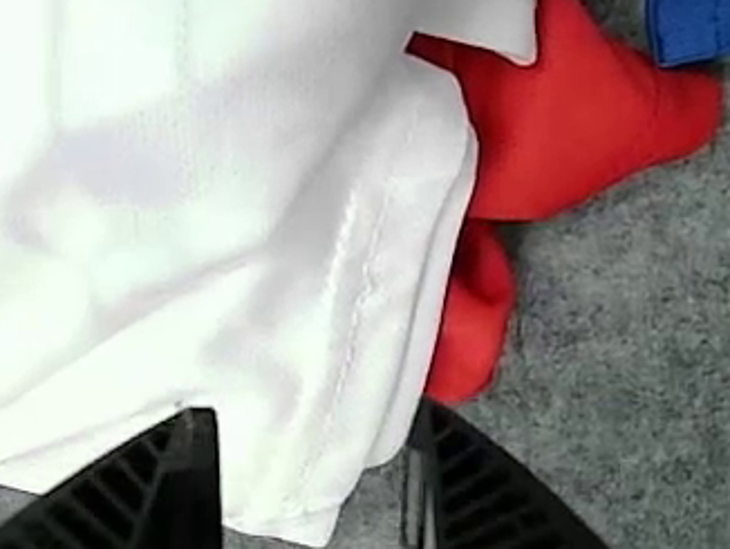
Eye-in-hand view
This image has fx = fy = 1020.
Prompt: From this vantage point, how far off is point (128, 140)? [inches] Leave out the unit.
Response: 5.9

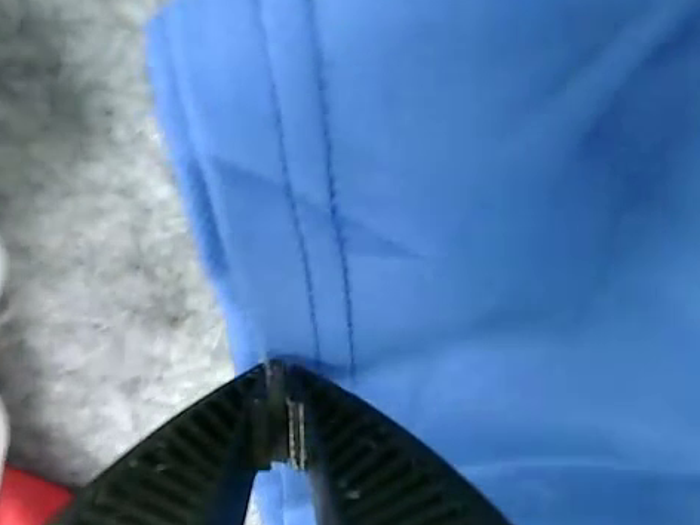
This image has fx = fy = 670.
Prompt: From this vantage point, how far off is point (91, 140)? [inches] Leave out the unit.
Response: 4.5

